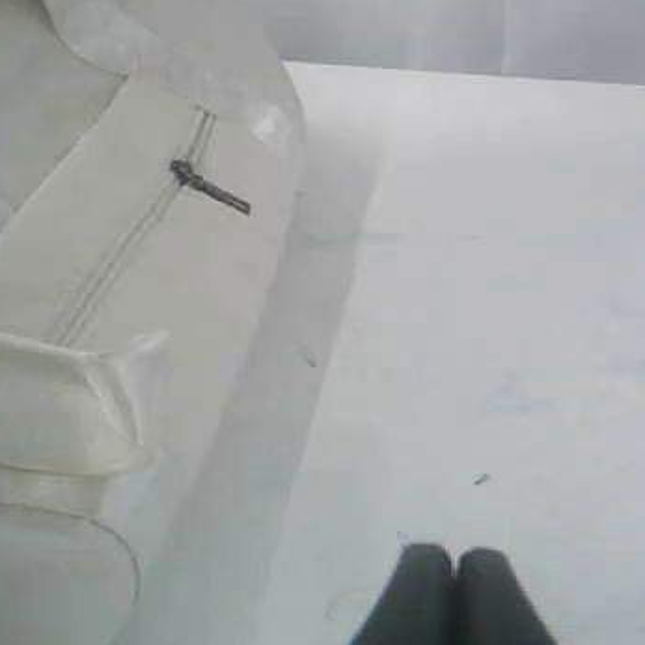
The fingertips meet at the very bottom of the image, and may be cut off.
Ignoring sideways offset, the bag at <28, 319> is ahead of the fingertips along the approach axis by 177 mm.
The left/right displacement of the bag at <28, 319> relative to the tool tip is 130 mm to the left.
